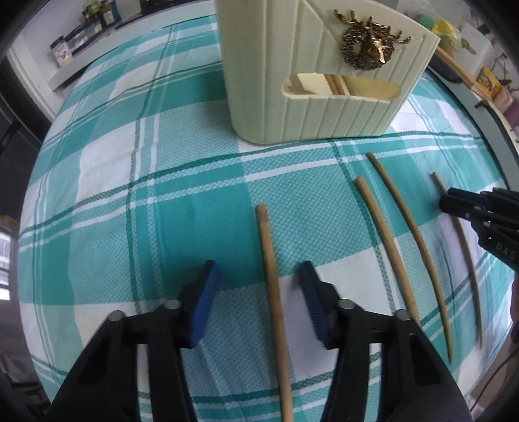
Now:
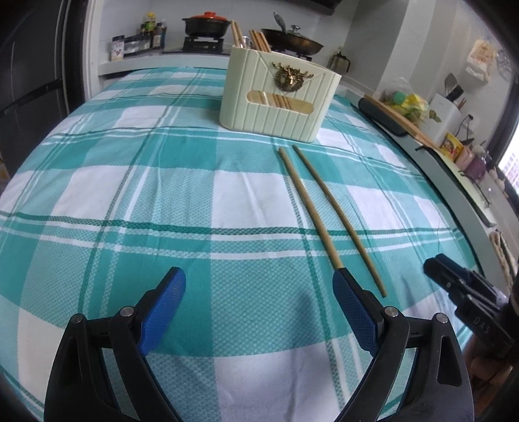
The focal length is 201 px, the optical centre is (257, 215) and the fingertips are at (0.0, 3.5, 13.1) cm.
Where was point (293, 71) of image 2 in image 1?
[378, 31]
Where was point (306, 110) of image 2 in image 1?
[388, 94]
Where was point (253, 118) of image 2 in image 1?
[300, 123]
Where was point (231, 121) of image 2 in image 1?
[260, 135]
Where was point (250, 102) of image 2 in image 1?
[291, 96]
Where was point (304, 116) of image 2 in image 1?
[384, 103]
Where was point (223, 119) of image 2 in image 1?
[242, 130]
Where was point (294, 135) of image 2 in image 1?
[365, 131]
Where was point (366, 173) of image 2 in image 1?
[449, 173]
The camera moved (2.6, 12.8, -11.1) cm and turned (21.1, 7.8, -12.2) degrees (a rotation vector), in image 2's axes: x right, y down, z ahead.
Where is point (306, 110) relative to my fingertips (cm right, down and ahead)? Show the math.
In image 1: (388, 94)
Lens distortion: noticeable, but triangulation still works here
Without the rotation = (388, 94) rotated by (-21.1, -7.8, 12.2) degrees = (352, 206)
Parallax in y = 206 - 110 = 96 px
Pixels from centre = 206 - 215 = -9 px
Depth = (focal length × move down - pixels from centre × move ahead) / parallax = (201 × 12.8 - (-9) × (-11.1)) / 96 = (2572.8 - 99.9) / 96 = 2472.9 / 96 = 25.8 cm
Right of the camera ≈ 7.0 cm
Down from the camera ≈ -15.3 cm
Offset = (right, down, depth) - fingertips = (7.0, -15.3, 25.8) - (0.0, 3.5, 13.1) = (7.0, -18.8, 12.7) cm
Is that point where the fingertips would close? no
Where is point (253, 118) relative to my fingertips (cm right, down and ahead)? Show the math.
In image 1: (300, 123)
Lens distortion: small
Without the rotation = (300, 123) rotated by (-21.1, -7.8, 12.2) degrees = (279, 210)
Parallax in y = 210 - 118 = 92 px
Pixels from centre = 210 - 215 = -5 px
Depth = (focal length × move down - pixels from centre × move ahead) / parallax = (201 × 12.8 - (-5) × (-11.1)) / 92 = (2572.8 - 55.5) / 92 = 2517.3 / 92 = 27.4 cm
Right of the camera ≈ -0.7 cm
Down from the camera ≈ -14.3 cm
Offset = (right, down, depth) - fingertips = (-0.7, -14.3, 27.4) - (0.0, 3.5, 13.1) = (-0.7, -17.8, 14.3) cm
Is that point where the fingertips would close? no
